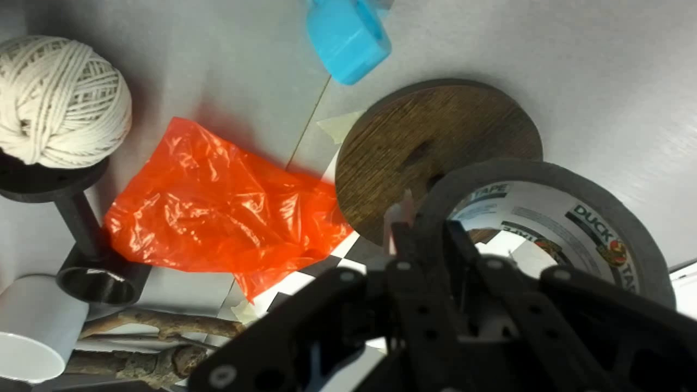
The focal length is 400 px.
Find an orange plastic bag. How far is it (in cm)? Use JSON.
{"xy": [229, 207], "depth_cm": 33.2}
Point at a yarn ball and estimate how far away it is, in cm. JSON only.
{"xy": [62, 103], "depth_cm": 21.9}
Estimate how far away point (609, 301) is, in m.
0.107
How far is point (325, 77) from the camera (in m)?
0.285
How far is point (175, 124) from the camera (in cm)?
27.3
